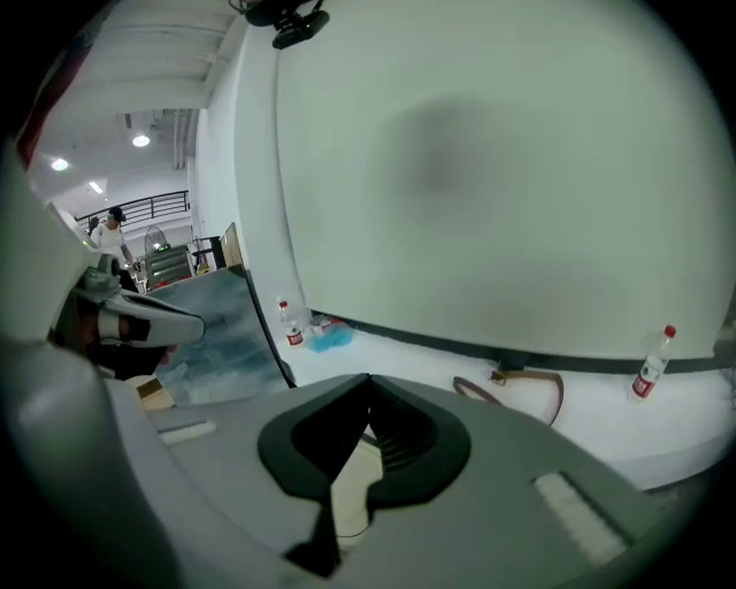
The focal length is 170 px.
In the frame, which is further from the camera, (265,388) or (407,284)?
(265,388)

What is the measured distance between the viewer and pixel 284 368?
0.847m

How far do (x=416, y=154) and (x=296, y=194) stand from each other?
1.751 ft

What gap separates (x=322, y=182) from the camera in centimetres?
54.9

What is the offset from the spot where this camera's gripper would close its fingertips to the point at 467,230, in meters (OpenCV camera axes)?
(0.227, -0.194, 0.249)

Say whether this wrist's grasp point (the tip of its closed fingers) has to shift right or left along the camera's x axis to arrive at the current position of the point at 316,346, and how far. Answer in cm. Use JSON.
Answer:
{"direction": "left", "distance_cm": 23.1}

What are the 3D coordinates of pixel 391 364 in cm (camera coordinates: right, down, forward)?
(7.3, 25.5, 59.1)

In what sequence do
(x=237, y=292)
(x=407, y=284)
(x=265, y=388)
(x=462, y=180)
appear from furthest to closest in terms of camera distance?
(x=265, y=388) → (x=237, y=292) → (x=407, y=284) → (x=462, y=180)

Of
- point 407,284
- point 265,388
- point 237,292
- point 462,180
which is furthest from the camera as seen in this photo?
point 265,388

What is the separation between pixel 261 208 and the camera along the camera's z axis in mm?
664

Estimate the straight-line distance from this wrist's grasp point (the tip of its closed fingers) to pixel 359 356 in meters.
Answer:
0.586

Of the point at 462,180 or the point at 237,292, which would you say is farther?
the point at 237,292

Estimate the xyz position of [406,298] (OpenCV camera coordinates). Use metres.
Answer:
(0.108, 0.018, 0.521)

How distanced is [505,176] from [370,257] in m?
0.412

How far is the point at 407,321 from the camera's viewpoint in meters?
0.549

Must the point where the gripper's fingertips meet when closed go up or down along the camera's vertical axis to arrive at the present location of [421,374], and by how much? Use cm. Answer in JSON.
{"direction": "down", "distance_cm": 21.3}

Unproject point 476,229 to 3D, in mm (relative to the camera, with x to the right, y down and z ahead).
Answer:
(237, -141, 343)

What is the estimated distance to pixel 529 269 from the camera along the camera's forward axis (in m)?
0.302

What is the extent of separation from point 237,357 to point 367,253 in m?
0.719

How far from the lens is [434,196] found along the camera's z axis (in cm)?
37.0

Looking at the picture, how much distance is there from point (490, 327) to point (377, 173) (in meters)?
0.514

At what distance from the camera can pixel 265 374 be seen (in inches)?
29.23

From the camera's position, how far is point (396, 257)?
491mm

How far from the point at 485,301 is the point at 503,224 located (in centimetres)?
18.6

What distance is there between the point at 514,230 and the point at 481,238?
75 millimetres

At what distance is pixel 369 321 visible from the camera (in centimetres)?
64.9
